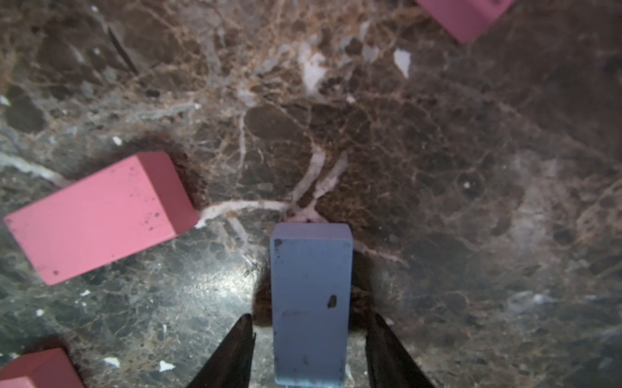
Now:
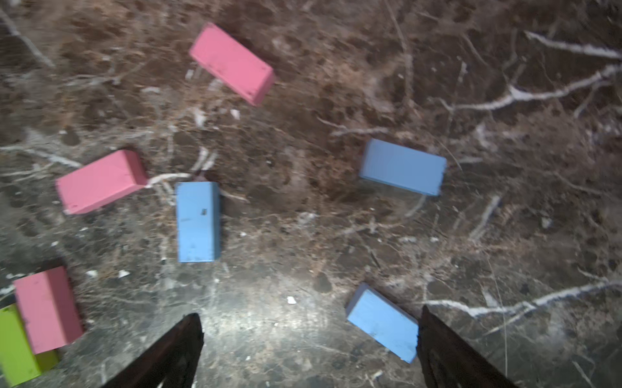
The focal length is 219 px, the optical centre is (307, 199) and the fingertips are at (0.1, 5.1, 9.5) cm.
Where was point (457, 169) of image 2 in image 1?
out of view
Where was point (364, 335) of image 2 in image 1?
out of view
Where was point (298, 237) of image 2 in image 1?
[499, 335]
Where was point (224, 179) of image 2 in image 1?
[361, 217]
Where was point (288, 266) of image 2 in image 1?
[468, 380]
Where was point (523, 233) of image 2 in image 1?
out of view
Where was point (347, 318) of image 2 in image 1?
out of view
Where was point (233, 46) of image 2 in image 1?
out of view
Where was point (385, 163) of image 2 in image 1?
out of view
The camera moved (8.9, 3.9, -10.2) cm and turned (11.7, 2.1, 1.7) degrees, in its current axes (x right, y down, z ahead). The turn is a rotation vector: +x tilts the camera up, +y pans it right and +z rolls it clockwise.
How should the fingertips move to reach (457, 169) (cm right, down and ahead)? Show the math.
Match in image 1: out of view, so can't triangulate
Estimated depth ≈ 18.3 cm
Right of the camera ≈ 12.6 cm
Down from the camera ≈ -2.3 cm
From the fingertips = (right, down, depth) − fingertips = (12.6, -2.3, 18.3) − (0.1, 5.1, 9.5) = (12.5, -7.4, 8.8) cm
Would the fingertips close on that exact spot? no
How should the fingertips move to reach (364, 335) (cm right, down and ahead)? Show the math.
Match in image 1: out of view, so can't triangulate
Estimated depth ≈ 18.8 cm
Right of the camera ≈ 4.9 cm
Down from the camera ≈ 10.9 cm
From the fingertips = (right, down, depth) − fingertips = (4.9, 10.9, 18.8) − (0.1, 5.1, 9.5) = (4.8, 5.8, 9.3) cm
Would the fingertips close on that exact spot? no
